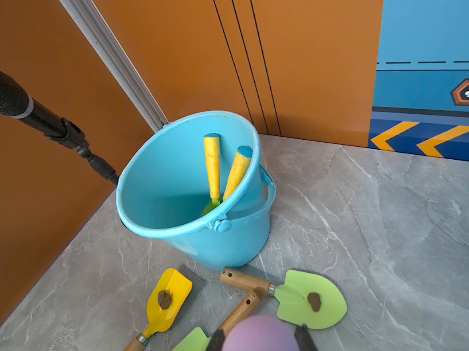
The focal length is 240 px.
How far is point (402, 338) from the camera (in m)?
0.314
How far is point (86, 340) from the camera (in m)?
0.425
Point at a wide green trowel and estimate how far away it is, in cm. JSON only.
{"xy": [310, 298], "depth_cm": 36.2}
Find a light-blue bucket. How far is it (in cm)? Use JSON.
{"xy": [162, 198], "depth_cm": 40.6}
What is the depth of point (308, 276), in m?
0.381
